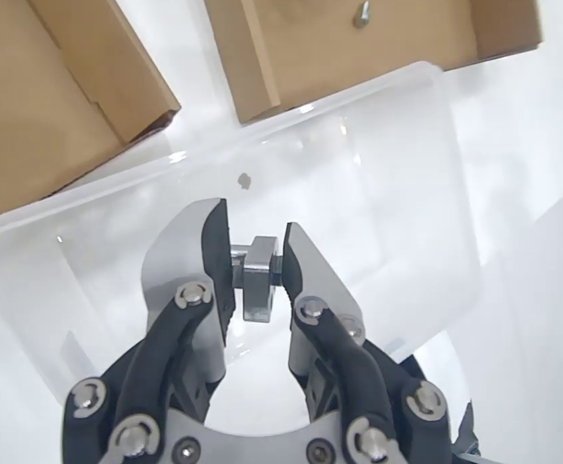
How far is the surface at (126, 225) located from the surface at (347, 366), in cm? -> 21.1 centimeters
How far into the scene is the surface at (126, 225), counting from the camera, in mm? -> 237 millimeters
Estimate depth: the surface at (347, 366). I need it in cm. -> 7.9 centimeters
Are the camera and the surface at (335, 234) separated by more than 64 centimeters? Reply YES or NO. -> NO
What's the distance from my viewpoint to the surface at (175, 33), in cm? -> 23.6 centimeters
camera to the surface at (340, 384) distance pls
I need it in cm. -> 7.7 centimeters
